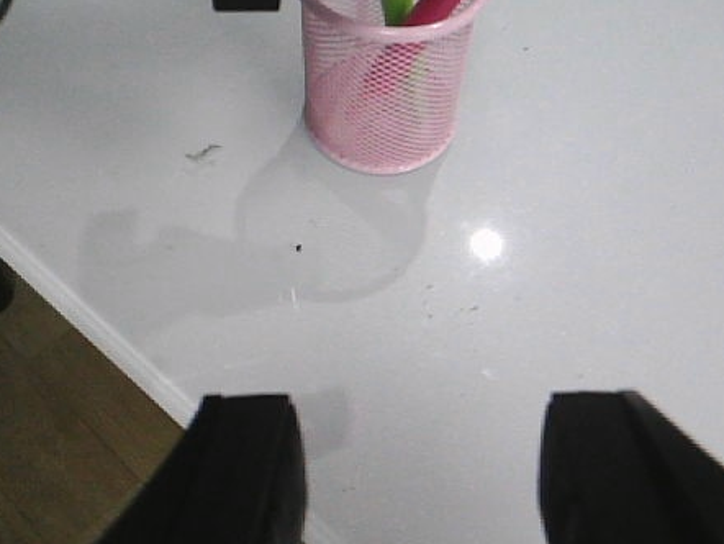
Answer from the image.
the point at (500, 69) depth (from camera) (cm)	45.1
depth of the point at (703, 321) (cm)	37.6
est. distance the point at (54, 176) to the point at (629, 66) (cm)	31.7
